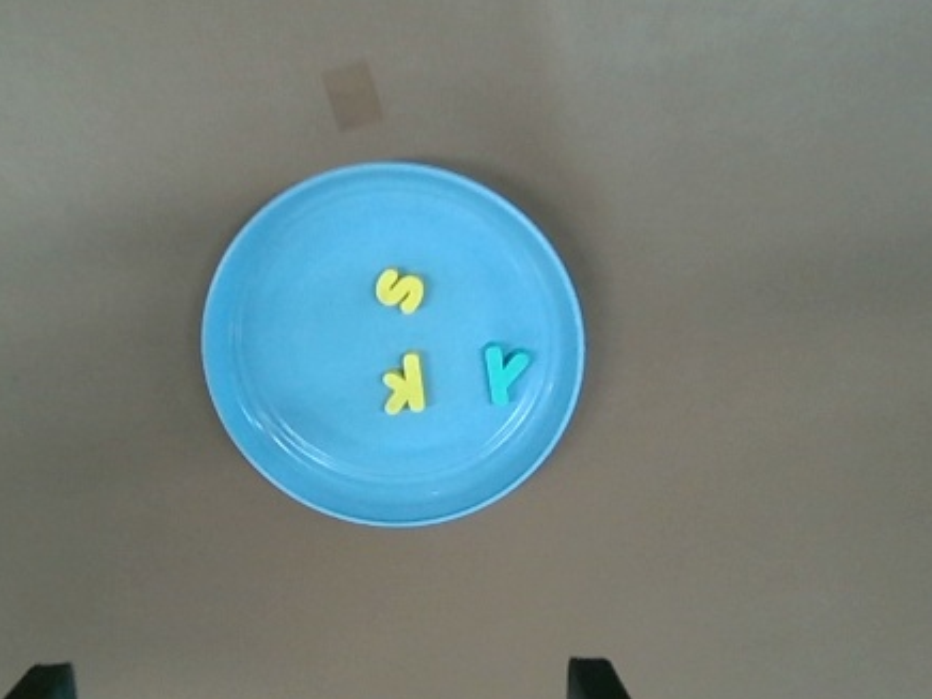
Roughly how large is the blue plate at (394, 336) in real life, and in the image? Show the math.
Physical span ≈ 19.7 cm
Edge pixels: (204, 344), (582, 344)
Span in pixels = 582 - 204 = 378 px
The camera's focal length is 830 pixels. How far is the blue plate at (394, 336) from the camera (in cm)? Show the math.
Distance from the camera = focal length * physical span / span in pixels = 830 * 19.7 / 378 = 43.3 cm
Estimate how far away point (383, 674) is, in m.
0.52
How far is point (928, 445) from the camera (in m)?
0.45
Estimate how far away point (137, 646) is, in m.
0.53
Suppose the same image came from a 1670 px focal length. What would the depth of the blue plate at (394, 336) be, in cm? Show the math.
Distance from the camera = focal length * physical span / span in pixels = 1670 * 19.7 / 378 = 87.0 cm
